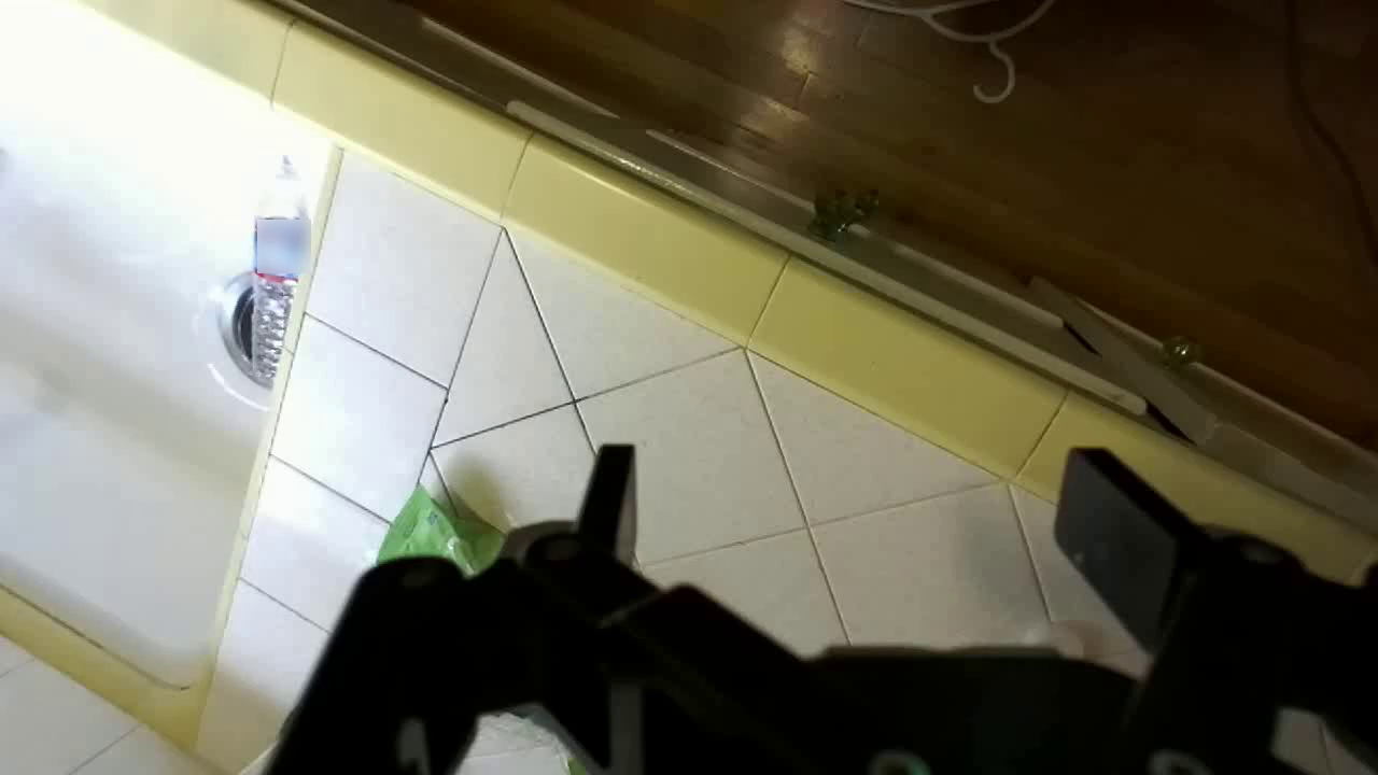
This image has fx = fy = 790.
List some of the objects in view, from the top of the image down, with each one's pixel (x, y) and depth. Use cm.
1. white sink: [132, 177], 69.7 cm
2. clear plastic bottle: [282, 223], 64.2 cm
3. green plastic bag: [423, 527], 48.9 cm

